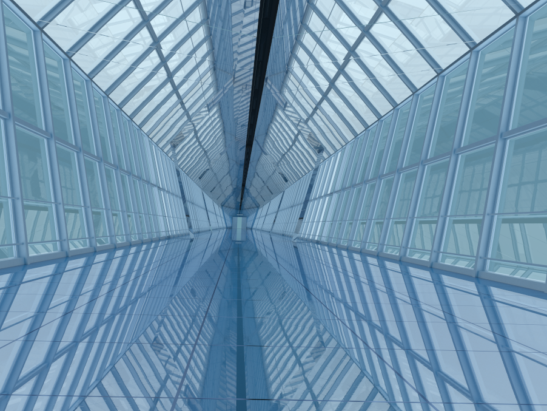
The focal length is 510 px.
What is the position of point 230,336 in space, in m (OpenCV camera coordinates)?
(-0.27, 0.76, 3.58)

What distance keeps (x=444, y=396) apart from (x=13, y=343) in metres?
2.23

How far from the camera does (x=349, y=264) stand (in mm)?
10779

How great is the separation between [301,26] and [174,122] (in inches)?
462

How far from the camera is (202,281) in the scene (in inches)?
265

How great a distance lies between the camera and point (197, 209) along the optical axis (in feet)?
144

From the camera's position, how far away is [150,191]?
2228 cm

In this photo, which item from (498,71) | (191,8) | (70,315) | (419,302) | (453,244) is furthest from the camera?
(498,71)

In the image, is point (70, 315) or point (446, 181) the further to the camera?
point (446, 181)

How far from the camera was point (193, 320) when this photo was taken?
4.06 meters

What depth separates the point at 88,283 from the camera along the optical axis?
608 centimetres

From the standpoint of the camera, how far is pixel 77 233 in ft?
81.9

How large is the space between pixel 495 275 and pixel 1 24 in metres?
8.87

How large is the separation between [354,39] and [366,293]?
4.68 m

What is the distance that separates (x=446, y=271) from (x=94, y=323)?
23.8ft

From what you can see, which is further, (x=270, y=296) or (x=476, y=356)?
(x=270, y=296)

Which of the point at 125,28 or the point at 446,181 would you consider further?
the point at 446,181

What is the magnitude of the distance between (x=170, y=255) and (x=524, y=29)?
8324 mm

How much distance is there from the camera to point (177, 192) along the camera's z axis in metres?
24.8

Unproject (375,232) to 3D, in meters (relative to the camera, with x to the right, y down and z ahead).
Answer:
(5.35, 1.30, 28.92)

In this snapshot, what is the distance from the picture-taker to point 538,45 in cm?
3900

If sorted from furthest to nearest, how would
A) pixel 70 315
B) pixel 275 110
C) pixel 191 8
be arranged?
pixel 275 110 → pixel 191 8 → pixel 70 315

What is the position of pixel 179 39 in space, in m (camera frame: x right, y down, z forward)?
(-1.72, -2.93, 8.99)
